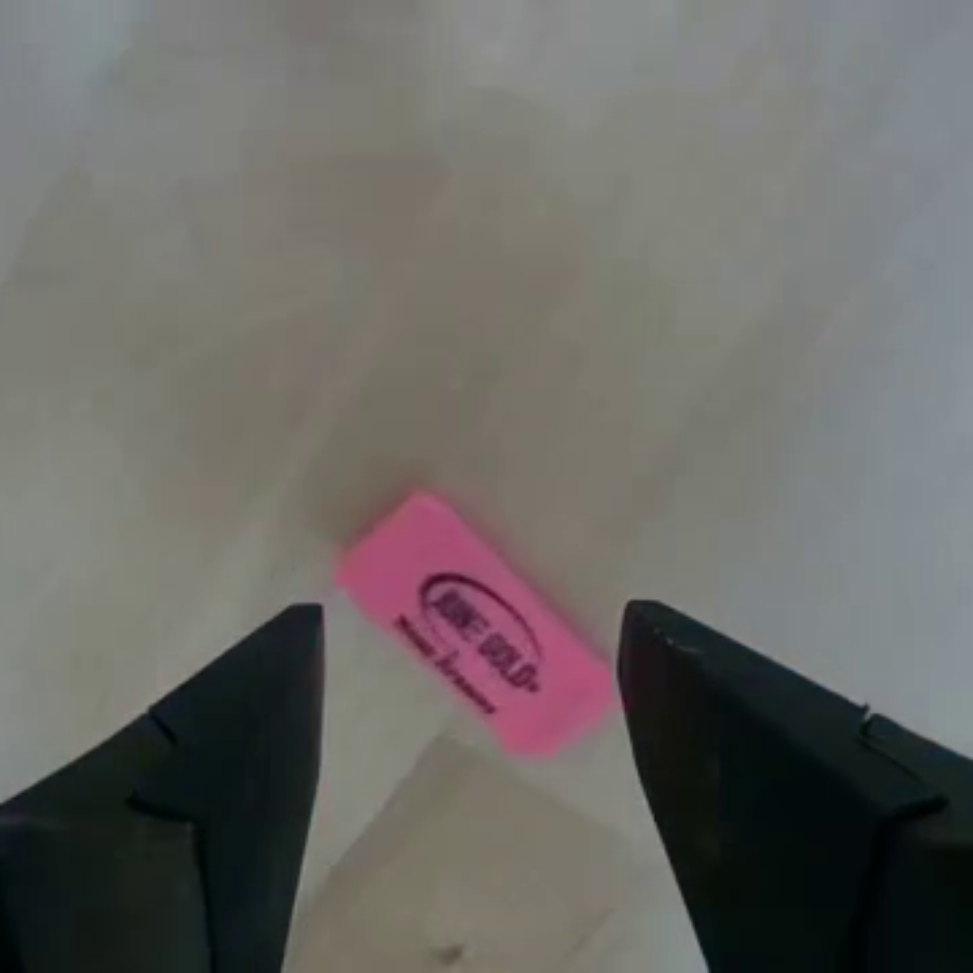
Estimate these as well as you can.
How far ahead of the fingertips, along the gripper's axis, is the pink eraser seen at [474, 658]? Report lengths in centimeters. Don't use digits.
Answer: two centimetres
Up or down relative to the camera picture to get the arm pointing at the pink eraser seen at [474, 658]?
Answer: down
